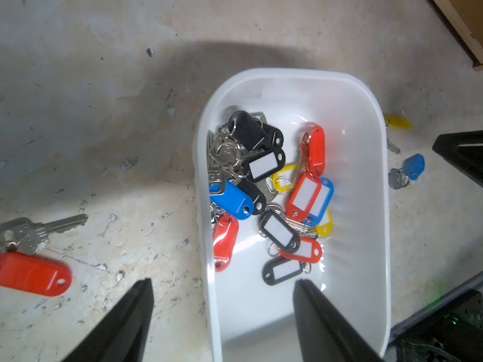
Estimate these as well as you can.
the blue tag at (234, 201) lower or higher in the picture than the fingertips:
higher
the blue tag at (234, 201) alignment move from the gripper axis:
right: 0.1 inches / down: 1.0 inches
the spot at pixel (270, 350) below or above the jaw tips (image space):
below
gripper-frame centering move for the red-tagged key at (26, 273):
left: 5.5 inches / down: 1.6 inches
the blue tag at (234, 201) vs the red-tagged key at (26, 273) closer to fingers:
blue tag
